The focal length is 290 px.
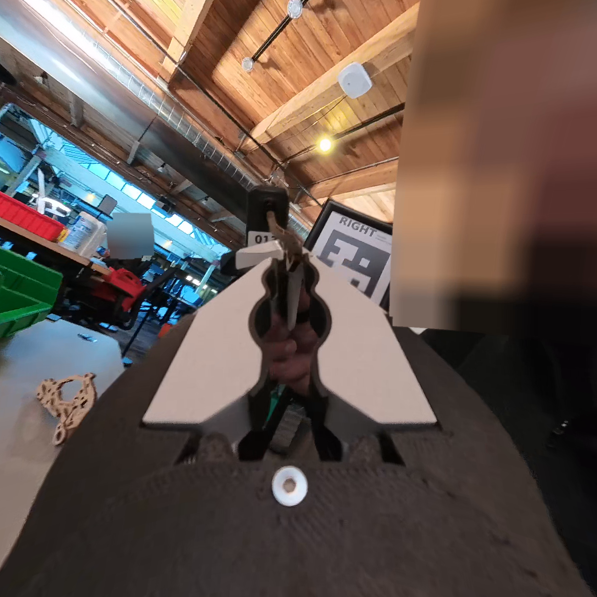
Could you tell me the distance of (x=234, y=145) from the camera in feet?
13.863

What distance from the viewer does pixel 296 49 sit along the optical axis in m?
2.695

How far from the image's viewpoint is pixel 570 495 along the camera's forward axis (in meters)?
0.239

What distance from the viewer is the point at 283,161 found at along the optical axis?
14.558ft

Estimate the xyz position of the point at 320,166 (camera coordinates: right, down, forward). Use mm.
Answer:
(312, -1992, 4211)

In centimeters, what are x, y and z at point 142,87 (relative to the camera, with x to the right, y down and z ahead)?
(-178.8, -241.4, 309.4)

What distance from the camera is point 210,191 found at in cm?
435.7

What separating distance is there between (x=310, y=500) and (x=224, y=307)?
0.063 m

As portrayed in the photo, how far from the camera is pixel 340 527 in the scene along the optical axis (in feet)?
0.151

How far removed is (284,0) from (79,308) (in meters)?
3.082

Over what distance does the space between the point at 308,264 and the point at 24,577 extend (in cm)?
10.7

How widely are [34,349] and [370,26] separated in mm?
3116

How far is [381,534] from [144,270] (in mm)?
3606

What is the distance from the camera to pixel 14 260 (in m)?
0.422

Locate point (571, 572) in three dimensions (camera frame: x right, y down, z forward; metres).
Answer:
(0.041, 0.041, 0.046)

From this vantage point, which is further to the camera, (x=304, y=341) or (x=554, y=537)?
(x=304, y=341)

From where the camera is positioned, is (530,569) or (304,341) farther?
(304,341)

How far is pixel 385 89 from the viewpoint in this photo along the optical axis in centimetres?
266.9

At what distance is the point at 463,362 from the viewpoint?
0.364 meters
